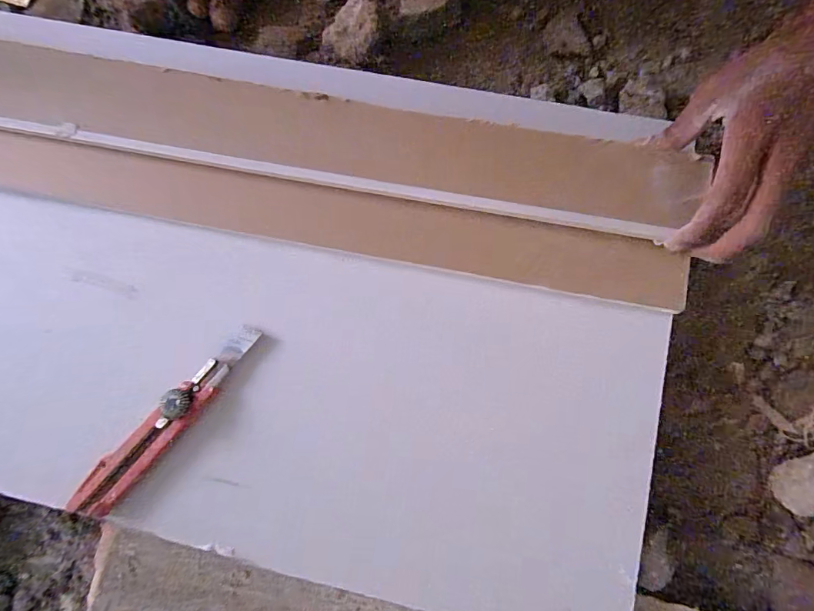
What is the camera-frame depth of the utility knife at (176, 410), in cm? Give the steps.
Edges: (254, 327), (77, 514)
Real size across the line of sight ≈ 19.2 cm
Size in pixels = sqrt((254 - 77)^2 + (514 - 327)^2) = 257 px
Focal length ≈ 430 px
Depth = focal length * real size / size in pixels = 430 * 19.2 / 257 = 32.1 cm
